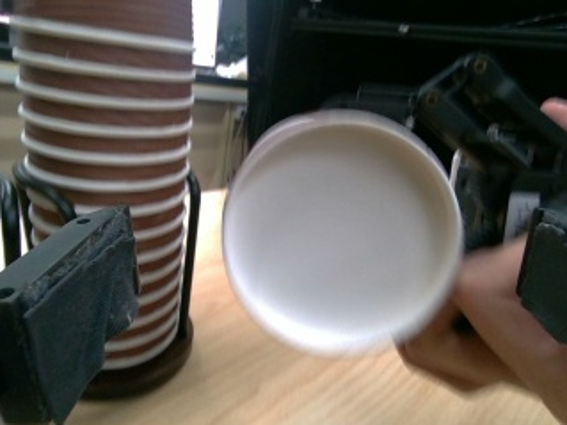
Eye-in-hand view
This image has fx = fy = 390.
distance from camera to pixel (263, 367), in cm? Depth: 27.9cm.
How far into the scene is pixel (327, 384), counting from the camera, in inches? Pixel (327, 384) sits about 10.7in away.
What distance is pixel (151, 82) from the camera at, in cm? The camera is 18.4cm from pixel (151, 82).
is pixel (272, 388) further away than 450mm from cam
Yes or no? no
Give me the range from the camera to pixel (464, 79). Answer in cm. Pixel (464, 79) sits about 15.8cm away.
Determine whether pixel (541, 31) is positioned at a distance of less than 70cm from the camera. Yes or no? no
